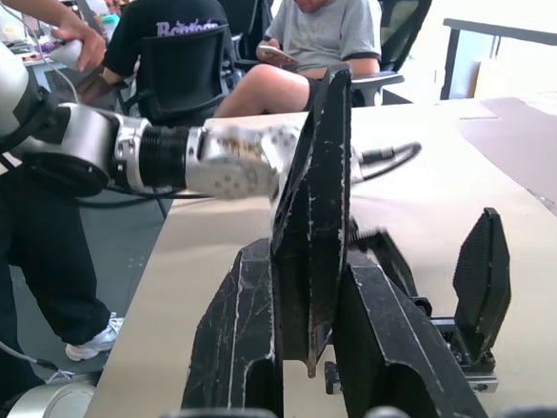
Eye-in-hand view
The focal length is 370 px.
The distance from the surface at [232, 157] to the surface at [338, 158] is 239mm.
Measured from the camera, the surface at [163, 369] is 250mm away.
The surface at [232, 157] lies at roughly 305mm from the camera.
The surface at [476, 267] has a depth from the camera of 154mm.
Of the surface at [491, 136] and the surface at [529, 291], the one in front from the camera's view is the surface at [529, 291].
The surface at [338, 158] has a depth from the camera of 72mm.
